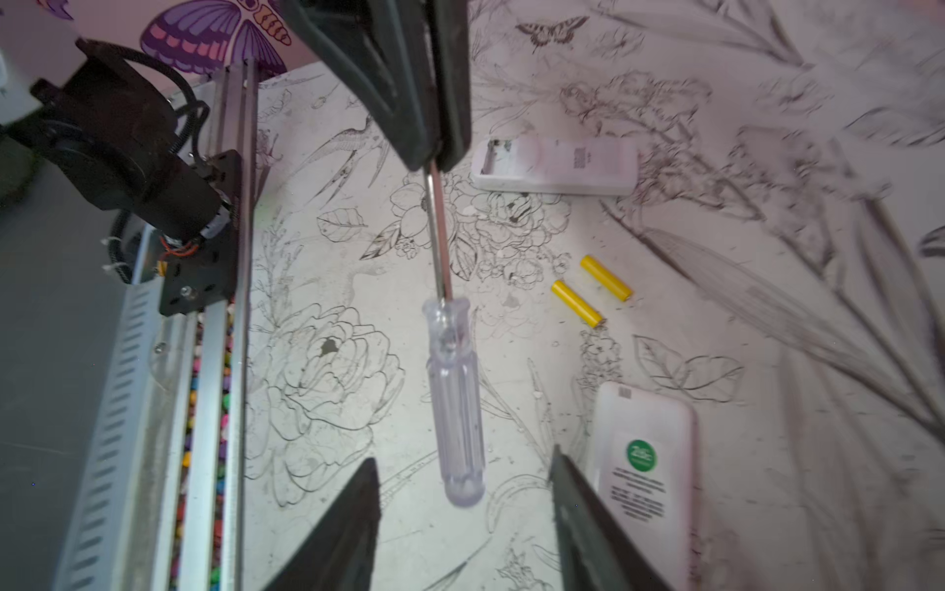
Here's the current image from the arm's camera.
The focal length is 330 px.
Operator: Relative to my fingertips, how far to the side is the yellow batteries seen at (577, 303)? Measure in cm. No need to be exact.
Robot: 9 centimeters to the right
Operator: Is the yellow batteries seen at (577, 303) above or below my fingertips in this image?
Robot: above
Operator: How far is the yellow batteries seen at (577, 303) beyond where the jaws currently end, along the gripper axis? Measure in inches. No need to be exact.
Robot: 6 inches
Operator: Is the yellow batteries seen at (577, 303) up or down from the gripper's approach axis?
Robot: down
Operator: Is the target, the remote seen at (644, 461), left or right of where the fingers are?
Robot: right
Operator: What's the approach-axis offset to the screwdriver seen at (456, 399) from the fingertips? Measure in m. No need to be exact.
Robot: 0.02 meters
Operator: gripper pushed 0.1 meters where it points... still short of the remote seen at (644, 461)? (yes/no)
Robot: no
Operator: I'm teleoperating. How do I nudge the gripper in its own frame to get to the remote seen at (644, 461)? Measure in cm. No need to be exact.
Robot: 10 centimeters to the right, 8 centimeters down, 6 centimeters forward
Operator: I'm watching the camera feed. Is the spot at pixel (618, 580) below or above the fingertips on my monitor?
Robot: below
